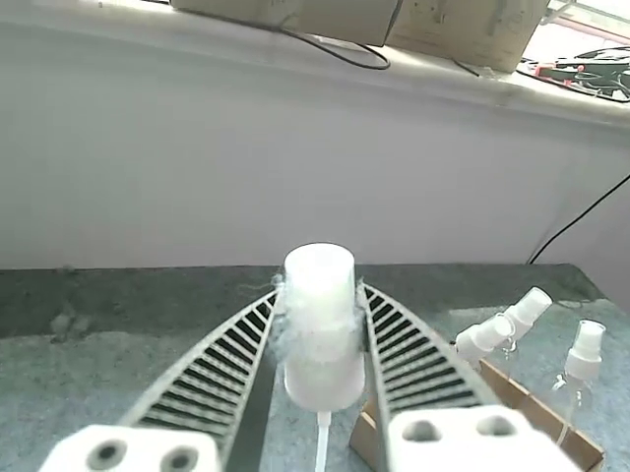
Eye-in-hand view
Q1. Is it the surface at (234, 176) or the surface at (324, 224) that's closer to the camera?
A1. surface at (234, 176)

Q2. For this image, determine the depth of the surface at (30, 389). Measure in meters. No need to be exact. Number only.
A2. 0.37

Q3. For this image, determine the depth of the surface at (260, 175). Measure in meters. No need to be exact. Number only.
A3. 0.53

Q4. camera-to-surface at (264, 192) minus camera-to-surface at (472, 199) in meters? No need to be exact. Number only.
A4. -0.12

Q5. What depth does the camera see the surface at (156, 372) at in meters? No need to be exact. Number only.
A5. 0.42

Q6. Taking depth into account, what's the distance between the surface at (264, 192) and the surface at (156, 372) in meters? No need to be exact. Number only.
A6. 0.24

